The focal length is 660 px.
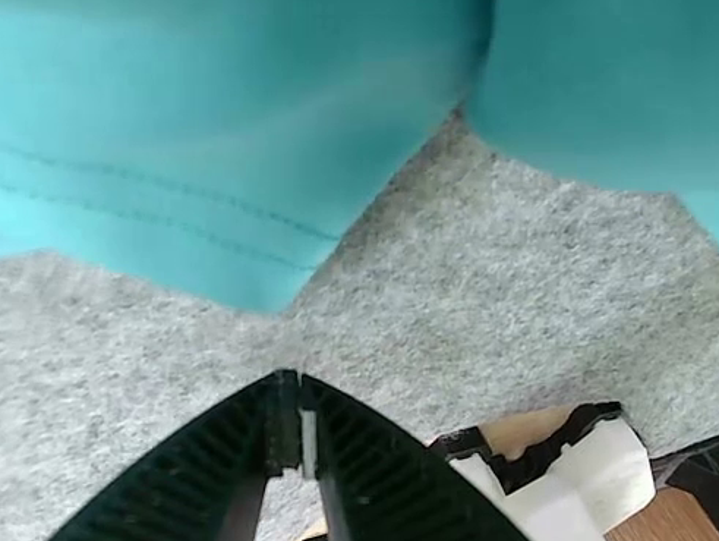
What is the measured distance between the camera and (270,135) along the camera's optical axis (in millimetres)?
104

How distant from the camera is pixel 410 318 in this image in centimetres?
15.4

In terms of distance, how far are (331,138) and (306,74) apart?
0.047 feet

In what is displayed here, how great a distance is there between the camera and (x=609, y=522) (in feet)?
0.81

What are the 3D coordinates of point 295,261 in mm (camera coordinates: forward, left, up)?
(124, 12, 2)

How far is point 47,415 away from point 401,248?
8.2cm

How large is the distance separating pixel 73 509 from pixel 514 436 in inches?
5.29

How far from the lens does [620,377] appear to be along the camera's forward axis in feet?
0.69

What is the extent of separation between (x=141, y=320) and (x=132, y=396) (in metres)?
0.03

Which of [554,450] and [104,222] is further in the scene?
[554,450]

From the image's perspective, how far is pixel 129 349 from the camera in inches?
5.19

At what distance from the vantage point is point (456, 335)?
166 mm

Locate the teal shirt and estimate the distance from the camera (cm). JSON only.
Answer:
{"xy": [166, 113], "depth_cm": 9.5}

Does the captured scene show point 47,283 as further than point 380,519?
Yes

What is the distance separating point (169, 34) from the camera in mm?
87

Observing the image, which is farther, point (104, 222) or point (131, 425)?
point (131, 425)

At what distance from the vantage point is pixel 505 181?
0.13 meters

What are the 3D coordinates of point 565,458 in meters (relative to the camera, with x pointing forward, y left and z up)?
(0.229, -0.069, -0.063)
